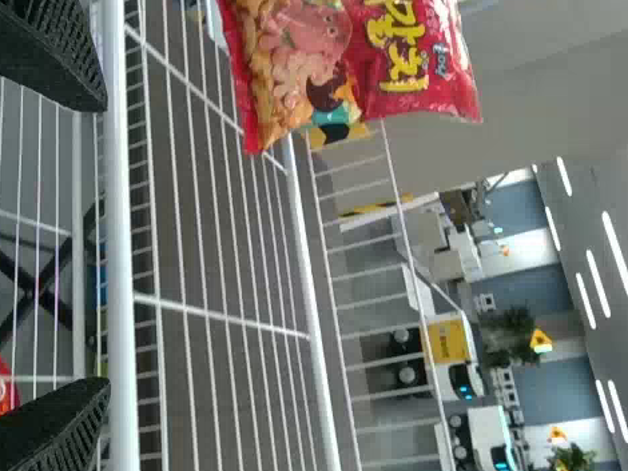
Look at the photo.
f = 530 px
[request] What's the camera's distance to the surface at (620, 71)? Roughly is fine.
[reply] I'd estimate 161 centimeters.
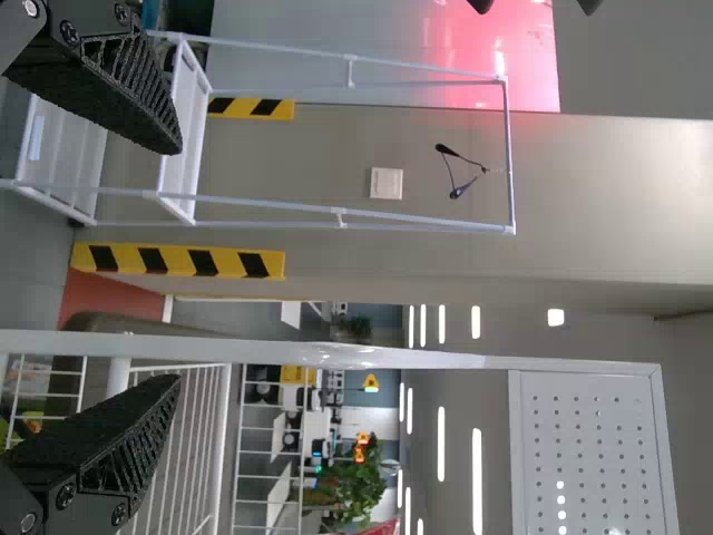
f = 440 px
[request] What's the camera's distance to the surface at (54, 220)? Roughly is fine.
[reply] I'd estimate 152 centimeters.
